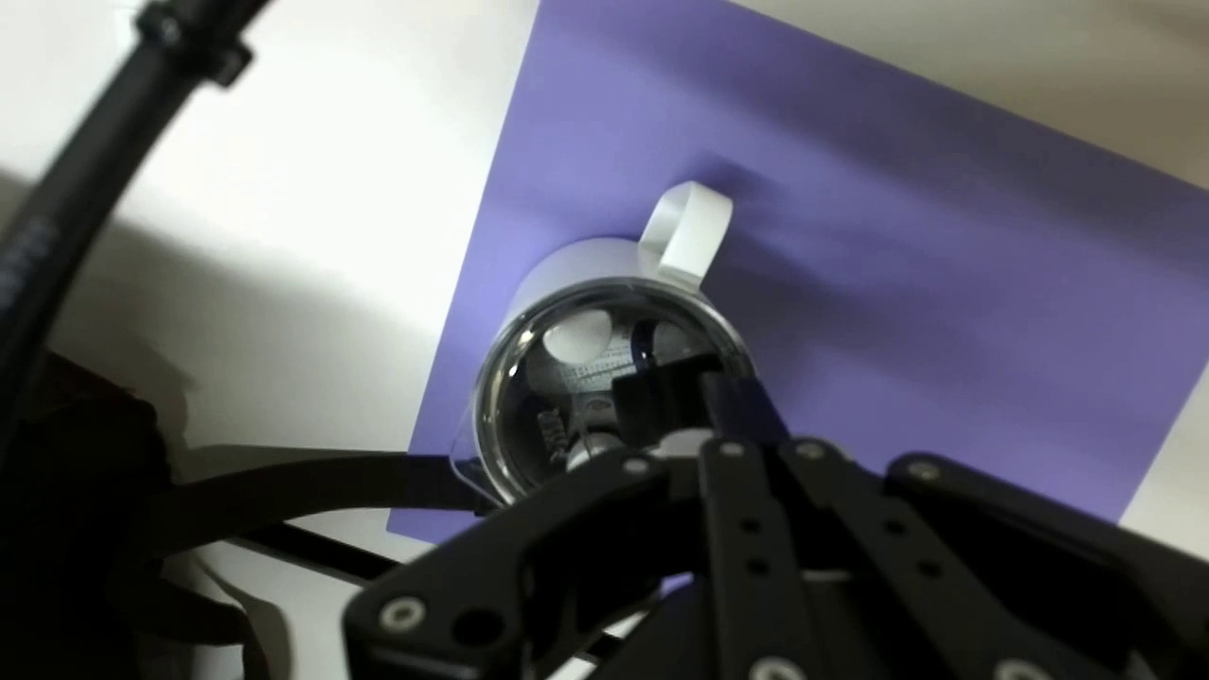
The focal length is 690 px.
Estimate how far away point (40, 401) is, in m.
0.243
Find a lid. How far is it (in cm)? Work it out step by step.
Location: (615, 327)
Endpoints: (470, 426), (717, 313)
Size in the image = sqrt((717 - 470)^2 + (426 - 313)^2) = 272 px
Real size ≈ 7.9 cm
Depth = focal length * real size / size in the image = 690 * 7.9 / 272 = 20.0 cm
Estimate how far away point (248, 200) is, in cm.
27.9
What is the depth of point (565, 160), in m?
0.279
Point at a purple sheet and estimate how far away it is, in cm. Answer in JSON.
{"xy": [959, 280], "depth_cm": 29.6}
